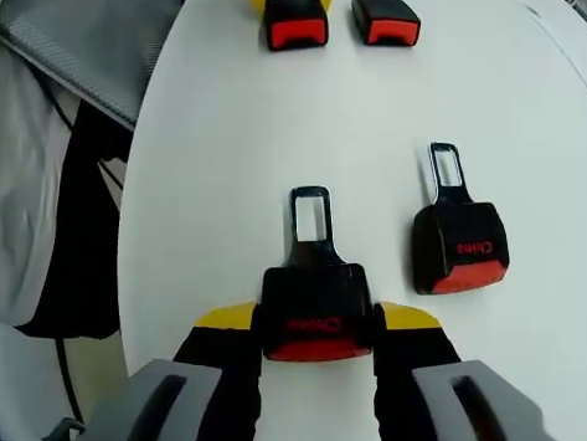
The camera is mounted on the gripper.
The distance between the lens and point (488,239) is 4.4 in.
As the crow flies, point (488,239) to point (506,170) is 3.5 in.
Seen from the camera, point (228,31) lies further off than point (377,100) by about 1.5 in.
